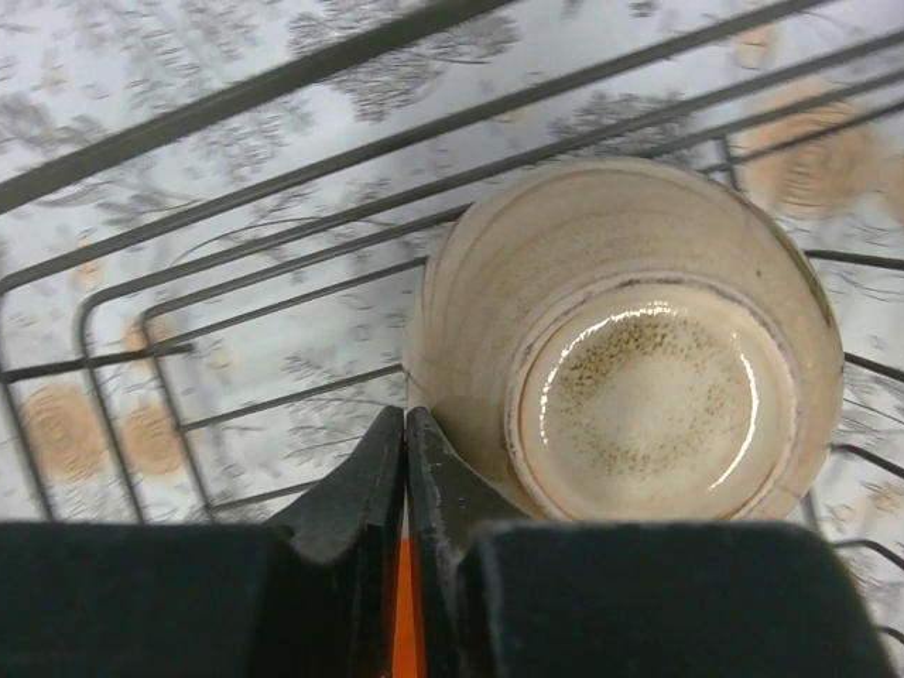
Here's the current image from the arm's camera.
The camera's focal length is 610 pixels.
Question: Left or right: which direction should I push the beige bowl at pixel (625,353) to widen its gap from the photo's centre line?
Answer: Right.

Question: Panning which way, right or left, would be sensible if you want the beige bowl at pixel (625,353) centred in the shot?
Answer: Right.

